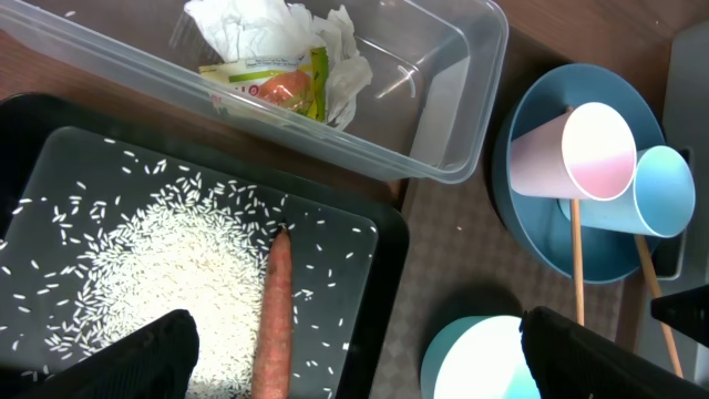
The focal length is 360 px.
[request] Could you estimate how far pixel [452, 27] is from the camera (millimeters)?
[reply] around 271 mm
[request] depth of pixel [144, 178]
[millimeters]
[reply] around 254 mm
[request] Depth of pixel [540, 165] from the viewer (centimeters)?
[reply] around 29 cm
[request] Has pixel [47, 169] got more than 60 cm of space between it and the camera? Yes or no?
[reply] no
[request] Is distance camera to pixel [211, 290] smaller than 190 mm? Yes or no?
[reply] no
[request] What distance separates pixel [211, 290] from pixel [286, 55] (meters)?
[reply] around 0.18 m
